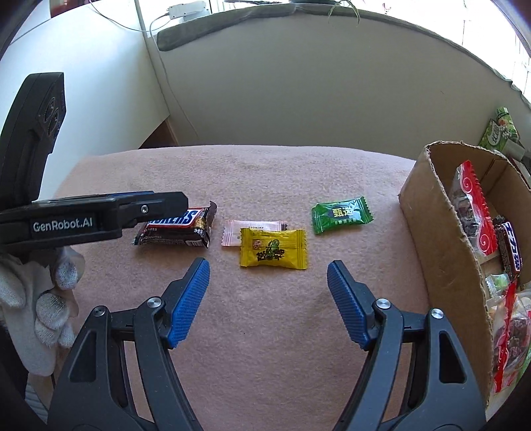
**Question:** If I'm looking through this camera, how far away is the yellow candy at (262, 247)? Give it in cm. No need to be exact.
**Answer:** 14 centimetres

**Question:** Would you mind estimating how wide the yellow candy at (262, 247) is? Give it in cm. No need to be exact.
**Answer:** 2 centimetres

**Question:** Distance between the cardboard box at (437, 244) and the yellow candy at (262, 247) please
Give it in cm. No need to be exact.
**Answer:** 12 centimetres

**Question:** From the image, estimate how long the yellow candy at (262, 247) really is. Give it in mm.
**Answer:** 46 millimetres

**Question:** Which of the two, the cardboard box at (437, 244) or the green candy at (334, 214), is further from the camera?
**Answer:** the green candy

